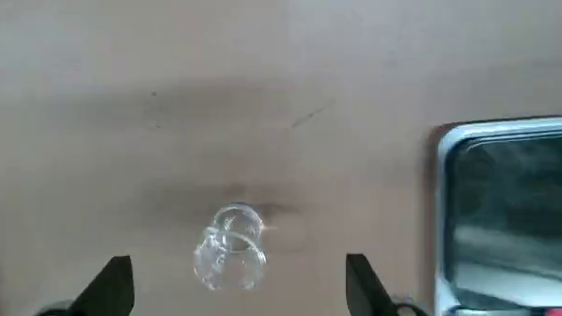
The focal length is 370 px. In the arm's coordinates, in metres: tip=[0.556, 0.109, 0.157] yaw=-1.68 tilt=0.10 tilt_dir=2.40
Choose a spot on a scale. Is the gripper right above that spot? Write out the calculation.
Scale: at (506, 223)
Where the gripper would land: (262, 161)
Offset right in the image ≈ 0.185 m
Offset up in the image ≈ -0.040 m
Image right, in the arm's axes = (cos(yaw), sin(yaw)) = (cos(-1.68), sin(-1.68)) = (-0.109, -0.994)
Image up, in the arm's axes = (-sin(yaw), cos(yaw)) = (0.994, -0.109)
Move = offset right * image right + offset up * image up = 0.185 * (-0.109, -0.994) + (-0.040) * (0.994, -0.109) = (-0.060, -0.180) m
Target = tip + move = (0.556, 0.109) + (-0.060, -0.180) = (0.496, -0.071) m
Length of the move = sqrt((-0.060)^2 + (-0.180)^2) = 0.190 m
Lined up (within 0.02 m)? 0.190 >= 0.02, so no
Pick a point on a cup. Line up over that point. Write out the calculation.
Cup: at (231, 249)
Where the gripper would land: (262, 161)
Offset right in the image ≈ -0.027 m
Offset up in the image ≈ -0.081 m
Image right, in the arm's axes = (cos(yaw), sin(yaw)) = (cos(-1.68), sin(-1.68)) = (-0.109, -0.994)
Image up, in the arm's axes = (-sin(yaw), cos(yaw)) = (0.994, -0.109)
Move = offset right * image right + offset up * image up = -0.027 * (-0.109, -0.994) + (-0.081) * (0.994, -0.109) = (-0.078, 0.036) m
Target = tip + move = (0.556, 0.109) + (-0.078, 0.036) = (0.478, 0.145) m
Length of the move = sqrt((-0.078)^2 + 0.036^2) = 0.086 m
Lined up before moving (within 0.02 m)? 0.086 >= 0.02, so no
